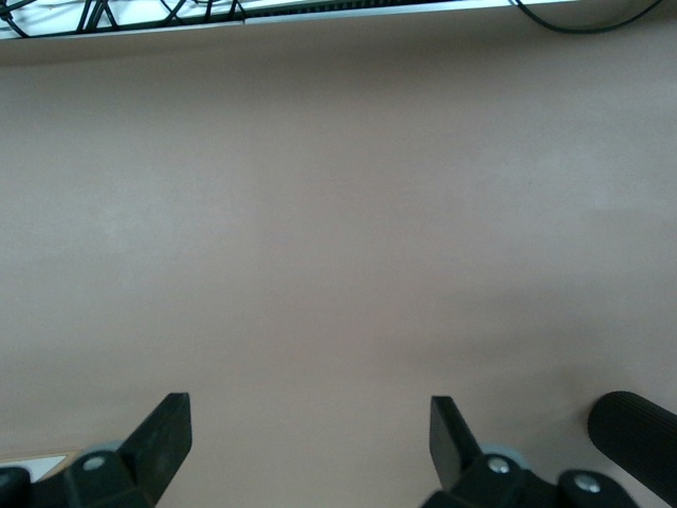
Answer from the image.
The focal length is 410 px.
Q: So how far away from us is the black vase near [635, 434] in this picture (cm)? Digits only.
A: 48.7
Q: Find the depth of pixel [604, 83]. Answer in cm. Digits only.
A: 55.0
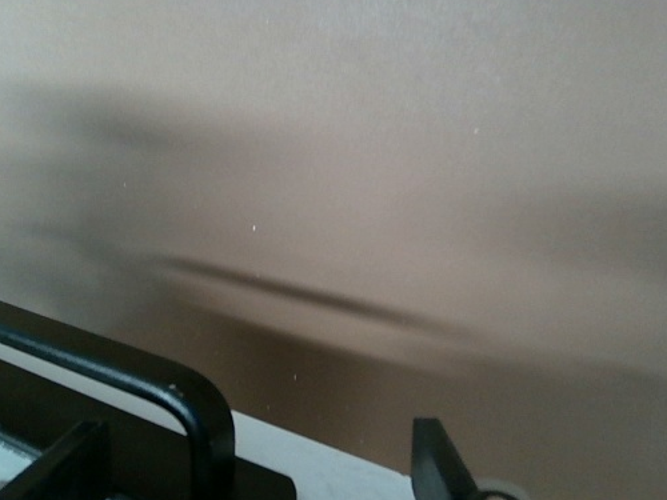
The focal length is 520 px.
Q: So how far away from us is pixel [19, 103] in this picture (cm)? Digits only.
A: 32.7
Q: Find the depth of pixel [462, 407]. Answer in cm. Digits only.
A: 27.1
